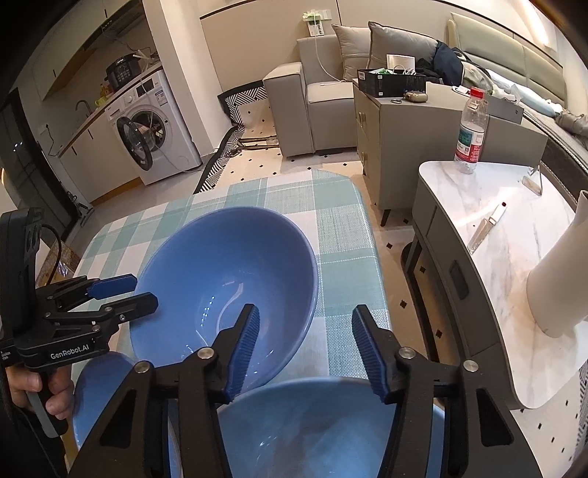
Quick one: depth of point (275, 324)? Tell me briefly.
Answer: Looks like 0.194 meters.
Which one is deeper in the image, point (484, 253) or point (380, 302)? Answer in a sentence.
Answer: Point (484, 253) is further.
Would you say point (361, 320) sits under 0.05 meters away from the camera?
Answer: no
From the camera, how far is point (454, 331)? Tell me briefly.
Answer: About 0.383 meters from the camera.
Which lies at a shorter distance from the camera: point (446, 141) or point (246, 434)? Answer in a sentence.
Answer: Point (246, 434) is closer.
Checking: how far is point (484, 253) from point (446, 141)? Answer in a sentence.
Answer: That's roughly 0.372 meters.
